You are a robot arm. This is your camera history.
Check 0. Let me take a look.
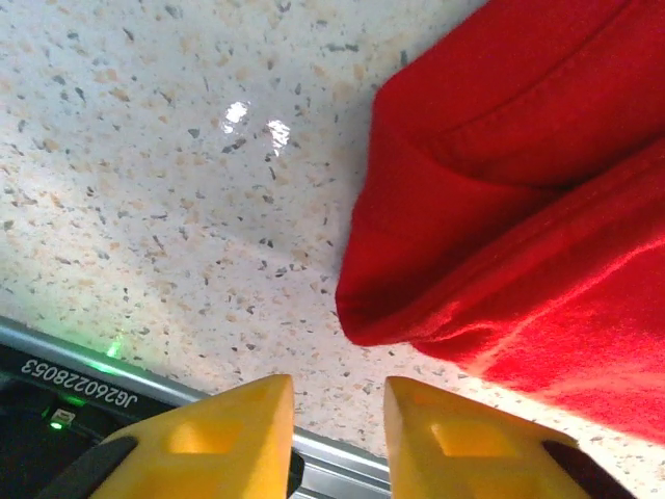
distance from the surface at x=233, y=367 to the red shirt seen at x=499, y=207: 4.3 inches
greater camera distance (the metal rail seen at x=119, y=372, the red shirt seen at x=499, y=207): the metal rail
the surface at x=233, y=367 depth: 5.8 inches
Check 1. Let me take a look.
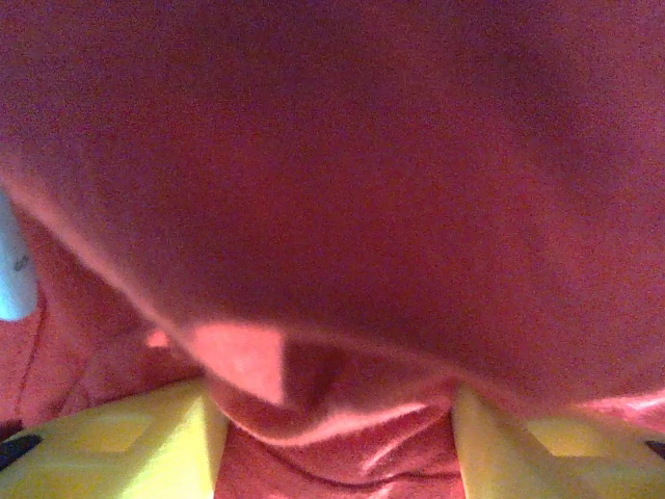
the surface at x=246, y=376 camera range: 3.1 inches
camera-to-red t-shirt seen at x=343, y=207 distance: 2.8 inches
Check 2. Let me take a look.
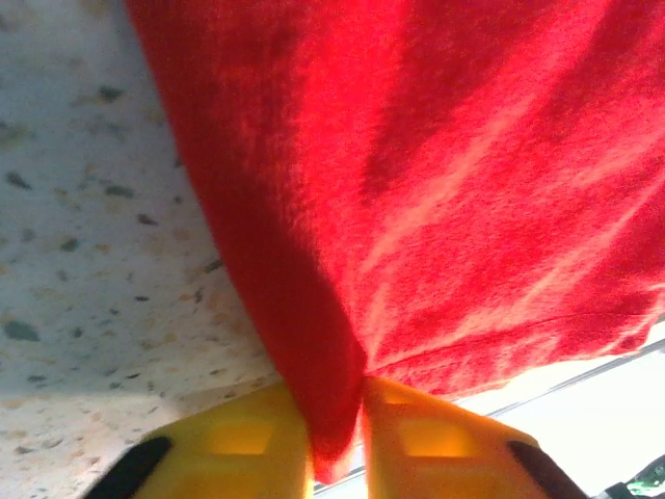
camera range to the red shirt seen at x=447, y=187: 2.7 inches
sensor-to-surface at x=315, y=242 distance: 2.5 inches
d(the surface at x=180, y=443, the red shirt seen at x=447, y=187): 2.3 inches
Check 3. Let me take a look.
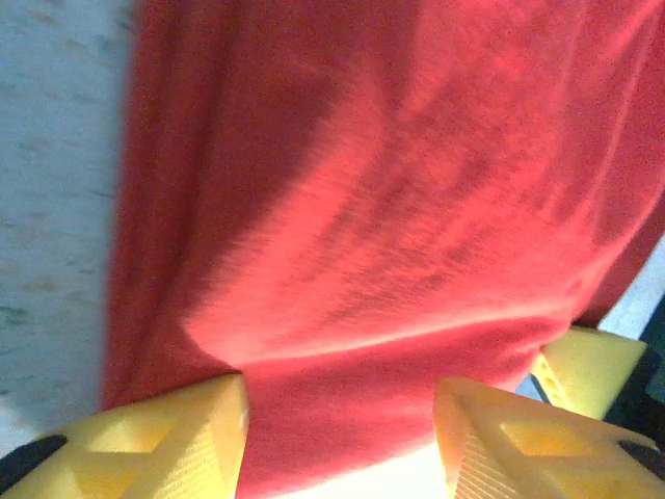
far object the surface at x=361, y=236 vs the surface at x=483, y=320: the surface at x=483, y=320
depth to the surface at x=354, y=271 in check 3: 3.6 inches
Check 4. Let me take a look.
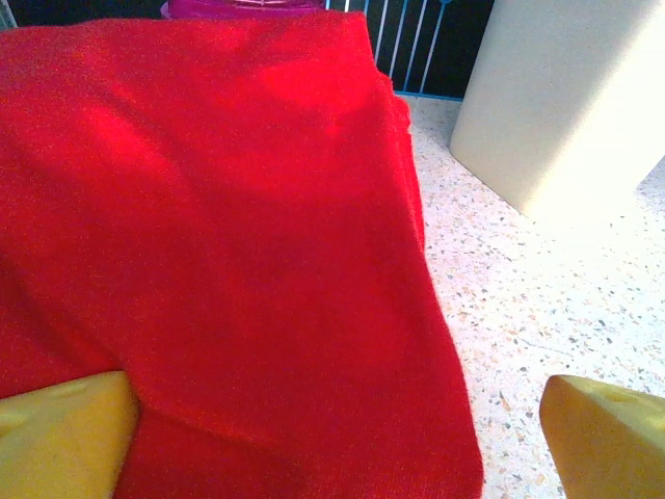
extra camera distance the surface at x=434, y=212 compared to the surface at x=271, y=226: 6.5 inches
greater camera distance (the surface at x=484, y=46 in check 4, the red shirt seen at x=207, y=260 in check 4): the surface at x=484, y=46 in check 4
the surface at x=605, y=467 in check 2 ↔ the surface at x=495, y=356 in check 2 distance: 16.4 inches
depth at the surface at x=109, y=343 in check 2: 2.6 inches
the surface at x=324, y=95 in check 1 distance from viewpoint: 2.5 inches
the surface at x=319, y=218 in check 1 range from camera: 2.8 inches
